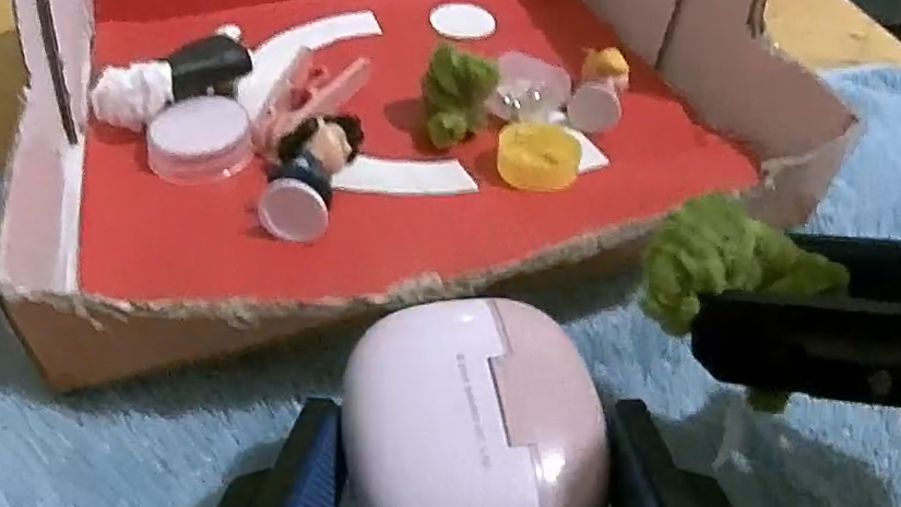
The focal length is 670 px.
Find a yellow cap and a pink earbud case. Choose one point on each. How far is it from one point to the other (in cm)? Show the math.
Yellow cap: pixel (536, 154), depth ≈ 23.8 cm
Pink earbud case: pixel (479, 438), depth ≈ 10.4 cm
Offset in the image plane ≈ 6.7 cm
Depth offset = 23.8 - 10.4 = 13.4 cm
Straight-line distance = √(offset in the image plane² + depth offset²) = √(6.7² + 13.4²) = 15.0 cm
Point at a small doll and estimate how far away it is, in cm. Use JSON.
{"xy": [310, 165], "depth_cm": 20.3}
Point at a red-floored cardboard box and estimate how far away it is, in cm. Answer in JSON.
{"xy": [59, 329], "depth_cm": 13.4}
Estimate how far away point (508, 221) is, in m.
0.223
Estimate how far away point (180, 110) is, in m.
0.226
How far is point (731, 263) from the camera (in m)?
0.124
